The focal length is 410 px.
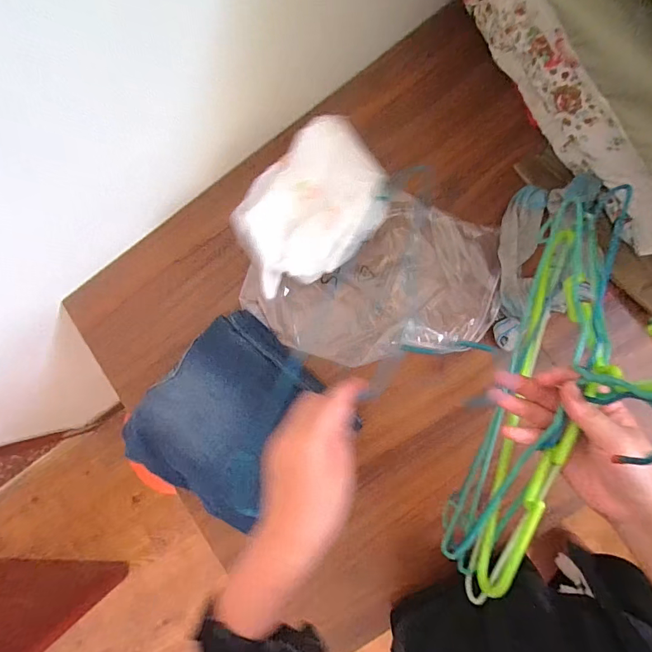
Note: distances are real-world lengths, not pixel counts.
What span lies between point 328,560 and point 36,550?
4.641 feet

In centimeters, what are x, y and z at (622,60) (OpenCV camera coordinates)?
(24.3, -21.7, 33.5)

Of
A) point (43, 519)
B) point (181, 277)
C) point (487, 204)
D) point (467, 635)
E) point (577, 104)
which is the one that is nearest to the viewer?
point (467, 635)

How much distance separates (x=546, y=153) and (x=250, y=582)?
63.3 centimetres

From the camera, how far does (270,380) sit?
0.585 meters

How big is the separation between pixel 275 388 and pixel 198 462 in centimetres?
15.0

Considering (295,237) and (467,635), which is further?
(295,237)

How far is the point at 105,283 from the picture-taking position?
671mm

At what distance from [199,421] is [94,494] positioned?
1.242 m

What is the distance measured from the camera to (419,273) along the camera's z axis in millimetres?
605

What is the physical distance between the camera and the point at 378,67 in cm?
64.5

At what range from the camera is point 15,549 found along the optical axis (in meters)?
1.459

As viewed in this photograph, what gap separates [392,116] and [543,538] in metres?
0.674

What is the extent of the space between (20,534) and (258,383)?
153.7 cm

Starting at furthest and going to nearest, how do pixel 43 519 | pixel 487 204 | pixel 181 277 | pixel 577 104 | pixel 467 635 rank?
pixel 43 519, pixel 181 277, pixel 487 204, pixel 577 104, pixel 467 635

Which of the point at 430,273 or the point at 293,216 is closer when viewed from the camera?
the point at 293,216

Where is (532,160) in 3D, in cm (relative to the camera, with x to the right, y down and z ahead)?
(29.5, -23.6, 58.3)

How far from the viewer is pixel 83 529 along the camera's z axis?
1.480 metres

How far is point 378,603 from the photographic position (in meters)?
0.604

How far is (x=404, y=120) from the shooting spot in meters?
0.632

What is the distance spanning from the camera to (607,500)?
0.323m

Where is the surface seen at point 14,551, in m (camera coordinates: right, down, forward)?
(-1.113, 0.805, 1.459)

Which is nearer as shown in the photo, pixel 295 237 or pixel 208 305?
pixel 295 237
